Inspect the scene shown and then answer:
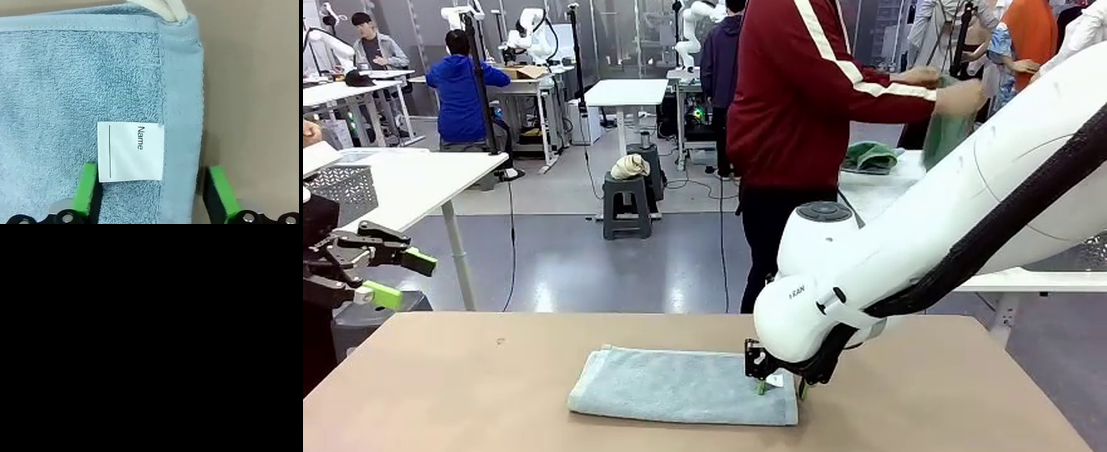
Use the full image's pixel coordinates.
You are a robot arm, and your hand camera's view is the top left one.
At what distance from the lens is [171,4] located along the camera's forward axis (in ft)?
0.370

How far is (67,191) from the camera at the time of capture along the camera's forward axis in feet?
0.514

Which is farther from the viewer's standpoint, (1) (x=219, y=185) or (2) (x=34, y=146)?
(2) (x=34, y=146)

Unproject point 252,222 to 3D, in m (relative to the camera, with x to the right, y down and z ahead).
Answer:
(0.038, 0.041, 0.094)

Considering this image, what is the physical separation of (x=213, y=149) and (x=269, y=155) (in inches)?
1.27

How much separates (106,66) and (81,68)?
13mm

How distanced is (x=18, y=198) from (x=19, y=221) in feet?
0.260

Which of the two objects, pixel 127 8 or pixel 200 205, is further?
pixel 200 205

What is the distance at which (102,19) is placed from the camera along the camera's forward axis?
4.99 inches

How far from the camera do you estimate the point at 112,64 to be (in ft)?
0.437

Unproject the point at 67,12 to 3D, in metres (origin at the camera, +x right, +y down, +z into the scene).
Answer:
(-0.041, -0.049, 0.130)

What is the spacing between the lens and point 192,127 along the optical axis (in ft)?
0.431

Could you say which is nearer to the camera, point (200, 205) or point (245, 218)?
point (245, 218)

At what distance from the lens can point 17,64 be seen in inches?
5.49

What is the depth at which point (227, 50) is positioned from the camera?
13.3cm

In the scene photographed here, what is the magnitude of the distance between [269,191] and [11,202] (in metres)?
0.163

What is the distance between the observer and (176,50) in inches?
4.82
